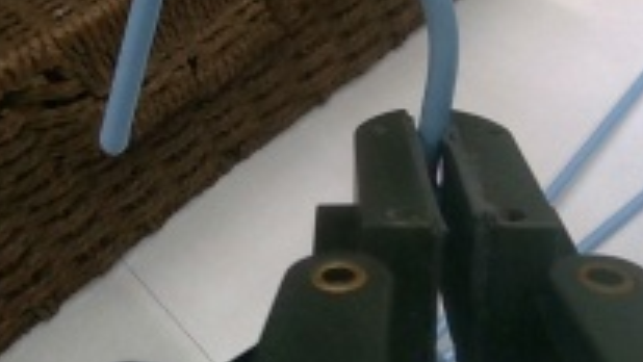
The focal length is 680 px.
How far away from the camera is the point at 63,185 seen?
0.852 ft

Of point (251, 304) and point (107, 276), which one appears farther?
point (107, 276)

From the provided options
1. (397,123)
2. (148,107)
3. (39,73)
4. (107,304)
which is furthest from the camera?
(107,304)

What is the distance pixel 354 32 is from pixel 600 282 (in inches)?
10.22

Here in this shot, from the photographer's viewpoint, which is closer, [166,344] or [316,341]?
[316,341]

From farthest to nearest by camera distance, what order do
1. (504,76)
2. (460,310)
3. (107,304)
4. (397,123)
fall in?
(504,76) > (107,304) > (397,123) > (460,310)

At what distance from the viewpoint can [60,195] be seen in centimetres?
26.1

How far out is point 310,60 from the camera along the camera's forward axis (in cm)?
30.9

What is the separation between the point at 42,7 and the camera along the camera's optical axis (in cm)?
42.1

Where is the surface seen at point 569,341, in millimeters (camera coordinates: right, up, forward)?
(24, -15, 65)

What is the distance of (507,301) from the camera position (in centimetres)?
7.6

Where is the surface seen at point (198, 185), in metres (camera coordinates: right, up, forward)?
(-0.054, -0.002, 0.303)

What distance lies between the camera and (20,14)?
0.420m

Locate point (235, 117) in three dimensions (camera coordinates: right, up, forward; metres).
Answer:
(-0.037, 0.028, 0.299)

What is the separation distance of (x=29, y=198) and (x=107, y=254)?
0.047 meters

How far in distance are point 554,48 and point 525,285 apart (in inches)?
10.82

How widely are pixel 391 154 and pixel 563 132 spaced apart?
0.222m

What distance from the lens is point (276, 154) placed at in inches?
12.50

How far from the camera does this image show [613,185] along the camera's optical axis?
27.3cm

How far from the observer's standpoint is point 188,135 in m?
0.288

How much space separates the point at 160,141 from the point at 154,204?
2.8 cm

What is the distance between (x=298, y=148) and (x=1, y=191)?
127 millimetres

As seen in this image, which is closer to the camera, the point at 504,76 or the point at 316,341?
the point at 316,341
